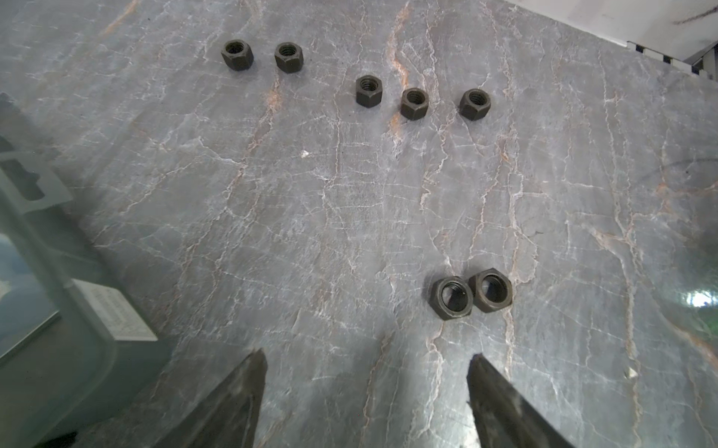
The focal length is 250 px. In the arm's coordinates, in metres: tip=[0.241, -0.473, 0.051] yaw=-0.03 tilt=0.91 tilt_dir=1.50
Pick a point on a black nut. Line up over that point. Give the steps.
Black nut: at (490, 285)
Going straight down, the gripper lands at: (360, 360)
Offset right in the picture ~ 0.078 m
Offset up in the picture ~ 0.037 m
Picture right, in the arm's axes = (cos(yaw), sin(yaw)) = (cos(-0.03), sin(-0.03)) = (1.000, -0.030)
Picture up, in the arm's axes = (-sin(yaw), cos(yaw)) = (0.030, 1.000)
Move = offset right * picture right + offset up * picture up = 0.078 * (1.000, -0.030) + 0.037 * (0.030, 1.000) = (0.079, 0.035) m
New position = tip + move = (0.241, -0.473) + (0.079, 0.035) = (0.320, -0.438) m
Distance to move = sqrt(0.079**2 + 0.035**2) = 0.086 m
Already lined up (within 0.02 m)? 0.086 >= 0.02, so no
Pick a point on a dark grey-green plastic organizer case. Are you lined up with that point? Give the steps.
Dark grey-green plastic organizer case: at (83, 352)
Going straight down, the gripper lands at: (360, 360)
Offset right in the picture ~ -0.095 m
Offset up in the picture ~ 0.005 m
Picture right, in the arm's axes = (cos(yaw), sin(yaw)) = (cos(-0.03), sin(-0.03)) = (1.000, -0.030)
Picture up, in the arm's axes = (-sin(yaw), cos(yaw)) = (0.030, 1.000)
Move = offset right * picture right + offset up * picture up = -0.095 * (1.000, -0.030) + 0.005 * (0.030, 1.000) = (-0.095, 0.008) m
New position = tip + move = (0.241, -0.473) + (-0.095, 0.008) = (0.146, -0.465) m
Distance to move = sqrt((-0.095)**2 + 0.008**2) = 0.095 m
Lined up (within 0.02 m)? 0.095 >= 0.02, so no
